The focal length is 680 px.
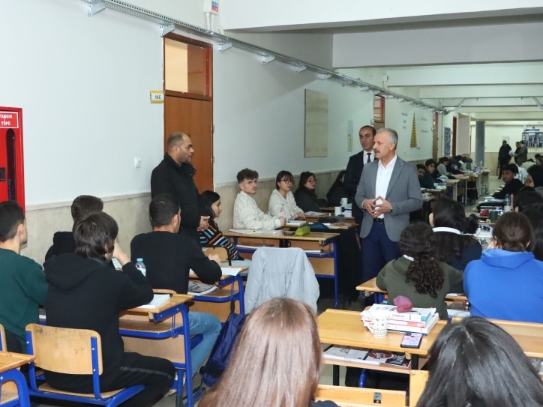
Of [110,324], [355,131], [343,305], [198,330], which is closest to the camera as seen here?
[110,324]

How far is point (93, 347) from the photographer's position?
306cm

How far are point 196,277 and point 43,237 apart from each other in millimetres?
1189

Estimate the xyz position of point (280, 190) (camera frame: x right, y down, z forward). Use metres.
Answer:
(0.11, -0.16, 7.97)

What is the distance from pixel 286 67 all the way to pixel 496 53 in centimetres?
277

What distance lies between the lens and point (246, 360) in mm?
1553

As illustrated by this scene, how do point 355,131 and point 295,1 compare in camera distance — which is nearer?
point 295,1

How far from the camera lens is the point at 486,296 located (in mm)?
3370

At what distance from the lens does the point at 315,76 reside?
1030cm

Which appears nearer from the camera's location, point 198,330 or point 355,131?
point 198,330

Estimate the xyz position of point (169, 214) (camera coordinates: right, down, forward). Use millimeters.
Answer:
(-657, 73, 4352)

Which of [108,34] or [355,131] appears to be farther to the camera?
[355,131]

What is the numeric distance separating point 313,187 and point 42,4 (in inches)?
196

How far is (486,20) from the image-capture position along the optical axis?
908 cm

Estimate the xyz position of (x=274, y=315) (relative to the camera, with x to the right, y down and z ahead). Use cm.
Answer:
(1, 26, 159)

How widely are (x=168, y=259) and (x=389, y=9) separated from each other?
3.71 meters

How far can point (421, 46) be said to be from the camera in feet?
31.4

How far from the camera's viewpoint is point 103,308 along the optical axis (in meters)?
3.23

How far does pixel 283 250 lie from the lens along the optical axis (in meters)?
5.15

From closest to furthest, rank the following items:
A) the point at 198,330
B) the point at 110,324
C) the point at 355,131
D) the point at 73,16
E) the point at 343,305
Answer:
1. the point at 110,324
2. the point at 198,330
3. the point at 73,16
4. the point at 343,305
5. the point at 355,131

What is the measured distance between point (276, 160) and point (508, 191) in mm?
3587

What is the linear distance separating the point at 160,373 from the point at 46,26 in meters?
2.69

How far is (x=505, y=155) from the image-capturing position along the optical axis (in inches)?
932
